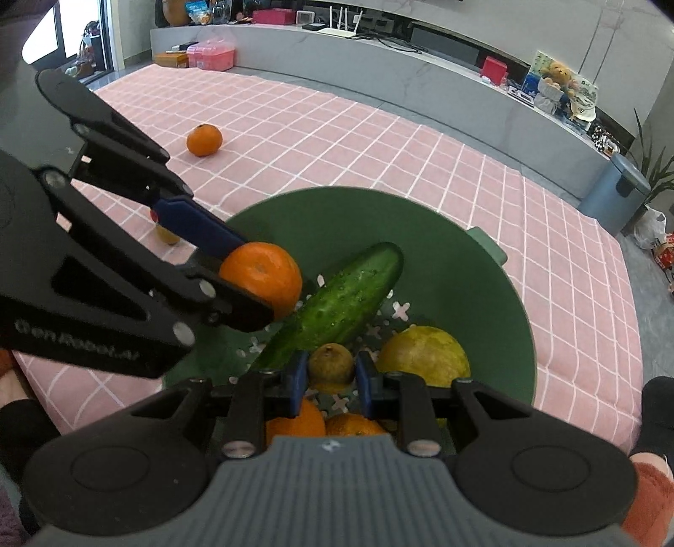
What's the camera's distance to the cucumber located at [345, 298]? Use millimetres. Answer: The camera is 186 mm from the cucumber located at [345, 298].
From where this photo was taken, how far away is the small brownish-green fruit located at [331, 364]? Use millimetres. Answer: Somewhere near 146 mm.
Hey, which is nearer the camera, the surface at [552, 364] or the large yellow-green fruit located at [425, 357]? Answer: Pretty sure it's the large yellow-green fruit located at [425, 357].
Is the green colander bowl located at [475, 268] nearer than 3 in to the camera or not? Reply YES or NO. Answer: NO
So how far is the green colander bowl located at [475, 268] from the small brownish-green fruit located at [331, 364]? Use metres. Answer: approx 0.112 m
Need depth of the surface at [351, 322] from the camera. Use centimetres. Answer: It's roughly 18.5 cm from the lens.
